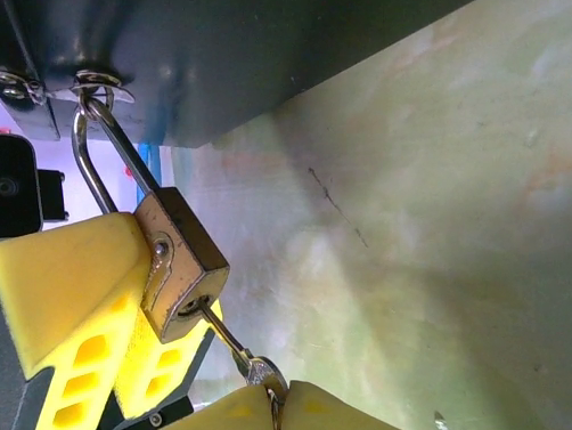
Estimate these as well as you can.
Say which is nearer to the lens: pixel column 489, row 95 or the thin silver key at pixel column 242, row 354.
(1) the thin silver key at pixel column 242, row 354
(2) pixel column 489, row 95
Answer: 2
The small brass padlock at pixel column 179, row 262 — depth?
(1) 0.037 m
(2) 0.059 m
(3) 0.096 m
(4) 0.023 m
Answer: 3
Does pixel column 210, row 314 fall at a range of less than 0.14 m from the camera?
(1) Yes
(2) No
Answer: 1
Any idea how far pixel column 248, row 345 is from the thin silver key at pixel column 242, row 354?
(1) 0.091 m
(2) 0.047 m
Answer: 1
